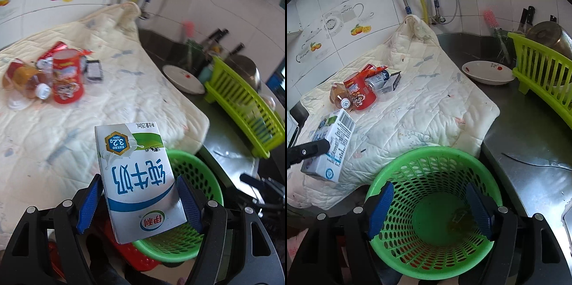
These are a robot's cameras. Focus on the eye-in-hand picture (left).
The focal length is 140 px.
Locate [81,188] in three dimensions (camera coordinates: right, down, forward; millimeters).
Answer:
(-96, 73, 190)

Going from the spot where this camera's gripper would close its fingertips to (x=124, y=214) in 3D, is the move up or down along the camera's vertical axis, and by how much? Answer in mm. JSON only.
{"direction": "down", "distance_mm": 20}

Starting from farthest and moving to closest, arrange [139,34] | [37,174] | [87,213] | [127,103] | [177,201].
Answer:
[139,34]
[127,103]
[37,174]
[177,201]
[87,213]

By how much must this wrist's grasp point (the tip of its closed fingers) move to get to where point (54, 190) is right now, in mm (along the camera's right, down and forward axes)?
(-136, 41, 39)

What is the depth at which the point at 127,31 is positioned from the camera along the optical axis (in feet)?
1.290

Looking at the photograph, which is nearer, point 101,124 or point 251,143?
point 101,124

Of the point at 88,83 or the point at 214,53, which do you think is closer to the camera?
the point at 88,83

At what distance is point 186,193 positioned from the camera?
0.091m

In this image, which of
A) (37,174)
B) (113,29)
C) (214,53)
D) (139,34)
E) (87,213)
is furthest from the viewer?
(139,34)

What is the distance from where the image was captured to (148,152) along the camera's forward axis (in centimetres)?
12.0

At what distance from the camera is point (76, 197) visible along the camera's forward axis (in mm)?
77

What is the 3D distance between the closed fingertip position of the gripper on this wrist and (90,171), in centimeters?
11.4

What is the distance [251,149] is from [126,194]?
565mm

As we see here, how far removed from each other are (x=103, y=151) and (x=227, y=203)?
41.9cm

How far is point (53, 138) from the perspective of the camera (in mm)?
212

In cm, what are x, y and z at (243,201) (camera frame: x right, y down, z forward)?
(13.2, 7.8, 12.7)

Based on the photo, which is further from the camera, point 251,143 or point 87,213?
point 251,143

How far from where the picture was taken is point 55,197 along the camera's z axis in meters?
0.166

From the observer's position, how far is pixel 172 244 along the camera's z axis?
0.281m

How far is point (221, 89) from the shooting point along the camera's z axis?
408 millimetres

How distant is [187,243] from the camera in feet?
0.850

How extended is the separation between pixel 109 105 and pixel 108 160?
21.8cm

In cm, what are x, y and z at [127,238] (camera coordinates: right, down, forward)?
(-1.1, 7.2, 8.3)

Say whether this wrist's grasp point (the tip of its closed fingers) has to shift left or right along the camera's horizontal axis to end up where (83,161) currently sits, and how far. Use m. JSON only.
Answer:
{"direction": "left", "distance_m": 0.096}

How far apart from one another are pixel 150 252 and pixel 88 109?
1.048 ft

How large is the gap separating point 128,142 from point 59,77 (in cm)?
20.4

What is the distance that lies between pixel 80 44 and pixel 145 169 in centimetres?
47.6
